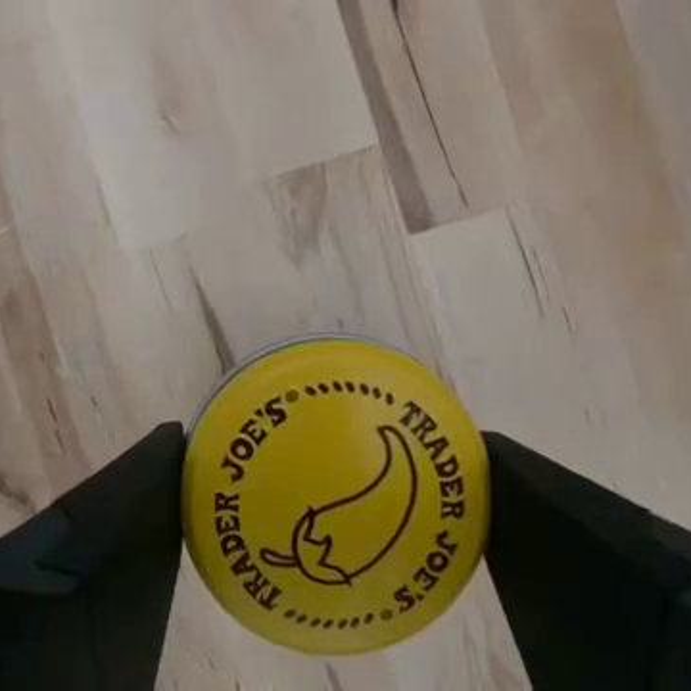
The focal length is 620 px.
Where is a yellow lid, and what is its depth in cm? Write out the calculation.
Position in the image: (338, 480)
Opposite edges: (335, 338), (335, 651)
Size in the image = 651 - 338 = 313 px
Physical size ~ 4.8 cm
Depth = focal length * physical size / size in the image = 620 * 4.8 / 313 = 9.5 cm
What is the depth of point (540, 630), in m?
0.082
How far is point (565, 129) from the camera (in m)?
0.204
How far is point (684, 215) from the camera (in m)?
0.204
